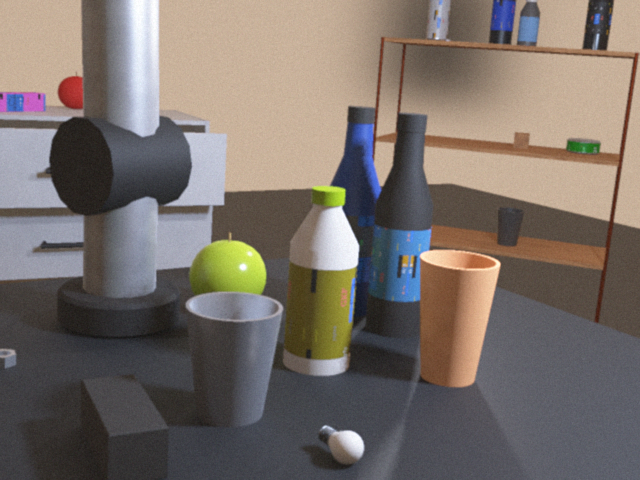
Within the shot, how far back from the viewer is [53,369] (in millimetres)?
716

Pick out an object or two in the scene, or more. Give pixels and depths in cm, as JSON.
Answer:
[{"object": "bottle", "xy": [400, 236], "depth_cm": 83.7}]

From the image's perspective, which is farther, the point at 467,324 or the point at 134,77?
the point at 134,77

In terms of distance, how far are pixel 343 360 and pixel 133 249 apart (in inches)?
9.26

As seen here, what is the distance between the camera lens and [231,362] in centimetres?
61.1

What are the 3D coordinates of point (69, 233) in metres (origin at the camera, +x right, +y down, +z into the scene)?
(-0.516, -0.013, 1.692)

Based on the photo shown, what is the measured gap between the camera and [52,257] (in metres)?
1.689

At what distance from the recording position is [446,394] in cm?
72.2

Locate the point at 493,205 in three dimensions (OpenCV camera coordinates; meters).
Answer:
(1.279, -0.254, 6.057)

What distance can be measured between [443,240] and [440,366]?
1.479 meters

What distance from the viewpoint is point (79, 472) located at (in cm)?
54.9

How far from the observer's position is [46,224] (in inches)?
65.69

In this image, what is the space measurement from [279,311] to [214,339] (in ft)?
0.182

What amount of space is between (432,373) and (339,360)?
85 mm

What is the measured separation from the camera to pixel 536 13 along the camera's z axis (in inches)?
82.90

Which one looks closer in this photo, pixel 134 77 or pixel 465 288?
pixel 465 288

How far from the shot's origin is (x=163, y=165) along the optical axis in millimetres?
803
